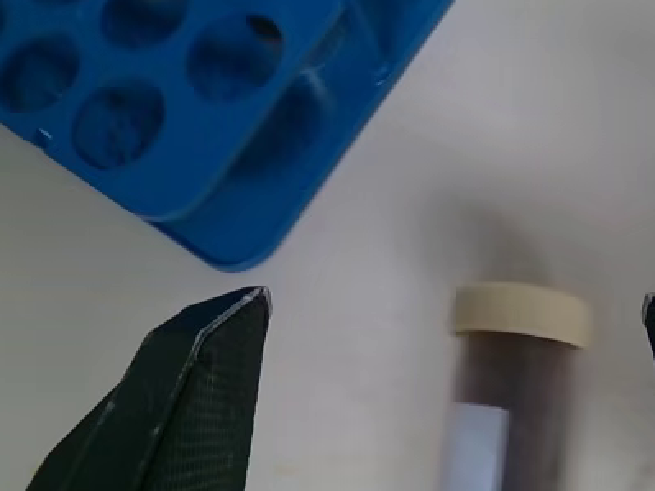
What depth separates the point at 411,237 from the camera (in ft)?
0.636

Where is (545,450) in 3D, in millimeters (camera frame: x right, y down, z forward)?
(50, 47, 143)

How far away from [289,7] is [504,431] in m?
0.125

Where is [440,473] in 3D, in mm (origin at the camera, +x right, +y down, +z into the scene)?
(30, 61, 168)

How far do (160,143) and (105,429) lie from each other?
12.5 cm

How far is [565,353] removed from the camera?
15.3 centimetres

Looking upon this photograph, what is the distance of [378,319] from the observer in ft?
0.619

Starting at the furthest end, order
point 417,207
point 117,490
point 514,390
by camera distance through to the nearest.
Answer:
point 417,207, point 514,390, point 117,490

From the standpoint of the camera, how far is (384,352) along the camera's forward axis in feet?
0.605

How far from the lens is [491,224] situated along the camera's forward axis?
18.5cm

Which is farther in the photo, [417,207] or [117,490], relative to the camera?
[417,207]

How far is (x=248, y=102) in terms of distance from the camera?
0.578 ft

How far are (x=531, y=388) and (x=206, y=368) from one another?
0.095 meters

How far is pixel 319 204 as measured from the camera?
0.209 metres

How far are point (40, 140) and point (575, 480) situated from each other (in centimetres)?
17.4

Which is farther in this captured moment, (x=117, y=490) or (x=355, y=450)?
(x=355, y=450)

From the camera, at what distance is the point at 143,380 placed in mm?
70

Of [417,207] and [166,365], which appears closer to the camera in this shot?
[166,365]

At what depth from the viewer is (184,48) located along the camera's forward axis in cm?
18.7

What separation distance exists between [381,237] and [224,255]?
51mm

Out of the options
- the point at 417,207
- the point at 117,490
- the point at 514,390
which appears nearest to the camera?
the point at 117,490

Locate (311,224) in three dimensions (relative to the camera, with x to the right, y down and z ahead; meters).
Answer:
(-0.005, -0.007, 0.208)

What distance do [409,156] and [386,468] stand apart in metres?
0.094
